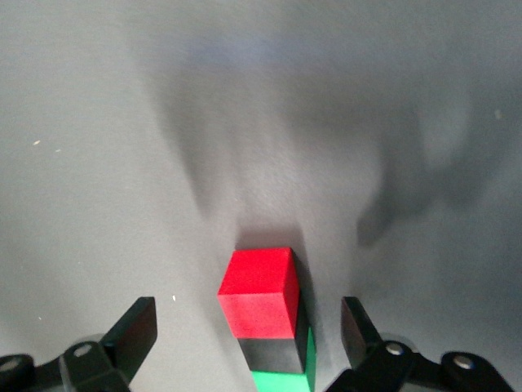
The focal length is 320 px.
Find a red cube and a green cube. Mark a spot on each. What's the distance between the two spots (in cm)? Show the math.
Red cube: at (258, 294), depth ~ 15.1 cm
Green cube: at (303, 380), depth ~ 18.0 cm
Gap in the image plane ~ 6.4 cm
Depth gap = 18.0 - 15.1 = 2.9 cm
Straight-line distance = sqrt(gap in the image plane**2 + depth gap**2) = sqrt(6.4**2 + 2.9**2) = 7.0 cm
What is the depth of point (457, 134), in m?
0.132
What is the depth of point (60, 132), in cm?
17.1
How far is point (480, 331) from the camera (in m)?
0.180
